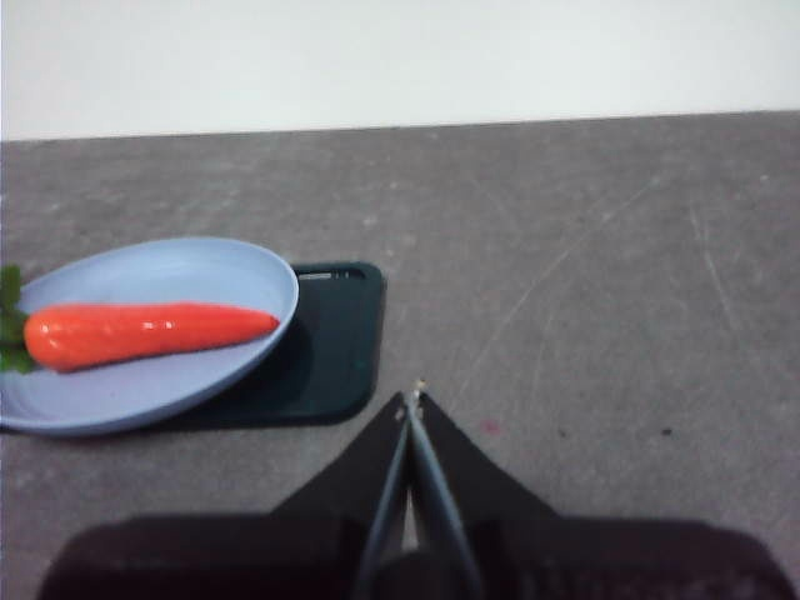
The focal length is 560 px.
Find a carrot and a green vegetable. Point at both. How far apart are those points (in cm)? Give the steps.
Carrot: pixel (68, 336), depth ≈ 32.4 cm
Green vegetable: pixel (15, 359), depth ≈ 33.5 cm
Offset in the image plane ≈ 4.1 cm
Depth offset = 33.5 - 32.4 = 1.1 cm
Distance = sqrt(offset in the image plane^2 + depth offset^2) = sqrt(4.1^2 + 1.1^2) = 4.2 cm
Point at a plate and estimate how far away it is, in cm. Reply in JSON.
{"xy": [129, 394], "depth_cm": 32.3}
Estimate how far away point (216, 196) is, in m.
0.577
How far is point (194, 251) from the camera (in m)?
0.429
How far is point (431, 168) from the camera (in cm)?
61.1
